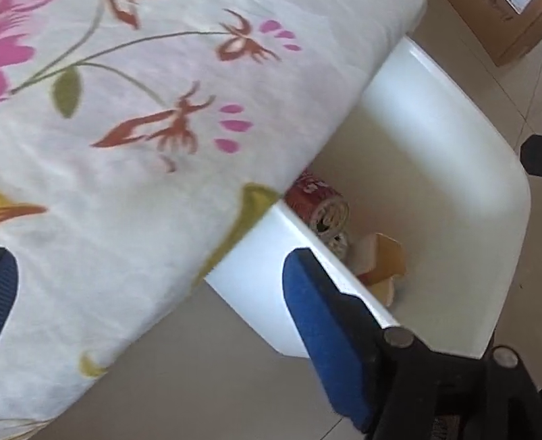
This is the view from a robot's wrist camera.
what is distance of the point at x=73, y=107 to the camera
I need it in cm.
I'd estimate 15.0 centimetres.
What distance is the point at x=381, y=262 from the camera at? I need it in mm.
421 millimetres or so.
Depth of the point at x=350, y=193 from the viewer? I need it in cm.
Its depth is about 50.2 centimetres.
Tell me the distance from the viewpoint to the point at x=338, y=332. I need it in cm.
The point at x=338, y=332 sits about 8.7 centimetres away.
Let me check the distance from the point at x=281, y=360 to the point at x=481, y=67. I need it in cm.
About 81.3 centimetres, straight-line.
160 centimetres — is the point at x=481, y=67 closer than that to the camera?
yes
